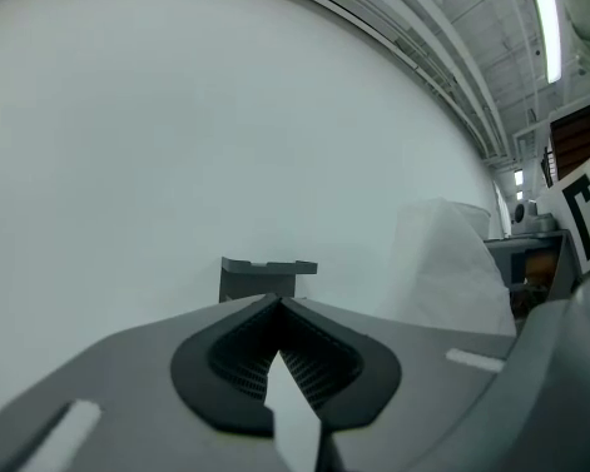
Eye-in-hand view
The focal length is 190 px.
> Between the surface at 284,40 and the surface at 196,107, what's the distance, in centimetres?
roughly 50.8 centimetres
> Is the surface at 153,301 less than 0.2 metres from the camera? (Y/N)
N
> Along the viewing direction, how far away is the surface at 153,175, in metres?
roughly 0.310 metres
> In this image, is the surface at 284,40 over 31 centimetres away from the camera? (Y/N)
Y
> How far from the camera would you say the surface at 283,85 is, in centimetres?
roughly 47.2 centimetres
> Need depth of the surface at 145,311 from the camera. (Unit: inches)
roughly 11.7 inches
